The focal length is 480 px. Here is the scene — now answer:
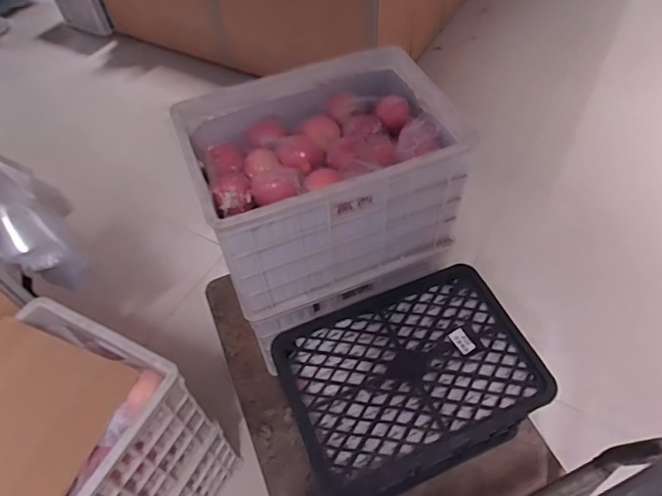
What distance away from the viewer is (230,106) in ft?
3.31

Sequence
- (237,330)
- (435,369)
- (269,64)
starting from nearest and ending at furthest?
(435,369)
(237,330)
(269,64)

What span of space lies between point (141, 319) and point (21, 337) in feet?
2.63

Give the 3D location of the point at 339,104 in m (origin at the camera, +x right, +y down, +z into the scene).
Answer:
(0.019, -0.315, 1.052)

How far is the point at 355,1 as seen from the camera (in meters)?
1.91

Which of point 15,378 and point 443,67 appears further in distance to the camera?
point 443,67

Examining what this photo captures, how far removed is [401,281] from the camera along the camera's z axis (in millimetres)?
1130

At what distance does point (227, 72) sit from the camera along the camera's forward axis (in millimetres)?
2651

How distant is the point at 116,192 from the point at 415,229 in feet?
3.98

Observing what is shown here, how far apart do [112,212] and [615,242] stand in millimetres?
1834

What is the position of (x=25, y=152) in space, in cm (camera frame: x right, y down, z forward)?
(-97.8, -30.7, 156.4)

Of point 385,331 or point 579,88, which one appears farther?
point 579,88

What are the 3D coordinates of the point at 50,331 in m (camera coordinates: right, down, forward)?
(-0.534, 0.160, 0.930)

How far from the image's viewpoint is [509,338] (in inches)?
39.40

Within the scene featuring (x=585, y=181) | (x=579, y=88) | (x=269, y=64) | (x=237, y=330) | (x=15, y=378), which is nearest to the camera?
(x=15, y=378)

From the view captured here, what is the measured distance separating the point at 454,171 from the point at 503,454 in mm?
677

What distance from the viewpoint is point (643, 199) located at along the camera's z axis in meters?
1.81

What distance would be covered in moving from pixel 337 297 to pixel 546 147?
4.098 ft

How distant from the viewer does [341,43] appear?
6.901ft

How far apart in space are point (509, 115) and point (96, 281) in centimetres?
167.3

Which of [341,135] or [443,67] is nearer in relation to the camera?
[341,135]

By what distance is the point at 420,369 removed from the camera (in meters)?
0.97

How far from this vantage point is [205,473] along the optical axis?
1.15m
